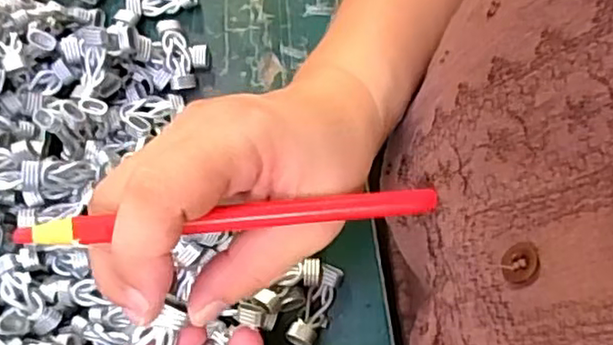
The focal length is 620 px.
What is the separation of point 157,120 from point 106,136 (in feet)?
0.099

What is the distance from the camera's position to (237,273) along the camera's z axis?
0.743 feet

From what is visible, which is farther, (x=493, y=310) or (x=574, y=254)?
(x=493, y=310)

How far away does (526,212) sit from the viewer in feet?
0.648

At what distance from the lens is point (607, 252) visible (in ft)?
0.577

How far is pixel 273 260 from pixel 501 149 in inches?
3.55

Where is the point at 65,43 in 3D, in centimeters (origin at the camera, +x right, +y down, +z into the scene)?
(-14.0, -7.6, 37.4)

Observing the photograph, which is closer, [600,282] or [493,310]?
[600,282]

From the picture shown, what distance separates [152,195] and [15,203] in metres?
0.205

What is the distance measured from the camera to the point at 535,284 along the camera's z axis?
18.7 cm

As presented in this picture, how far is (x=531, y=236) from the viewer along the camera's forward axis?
19.6 cm

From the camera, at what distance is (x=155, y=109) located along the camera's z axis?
0.374 meters

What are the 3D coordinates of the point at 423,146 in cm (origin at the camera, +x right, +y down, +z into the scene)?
(4.8, -1.1, 25.0)

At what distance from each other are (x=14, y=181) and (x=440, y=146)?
0.234 meters

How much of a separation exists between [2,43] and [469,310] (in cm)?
30.6

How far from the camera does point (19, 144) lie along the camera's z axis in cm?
34.3

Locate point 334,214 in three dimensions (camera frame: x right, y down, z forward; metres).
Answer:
(0.010, 0.015, 0.224)

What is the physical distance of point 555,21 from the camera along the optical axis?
7.63 inches

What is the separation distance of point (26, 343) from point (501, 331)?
0.806 feet

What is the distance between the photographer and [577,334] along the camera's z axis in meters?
0.173
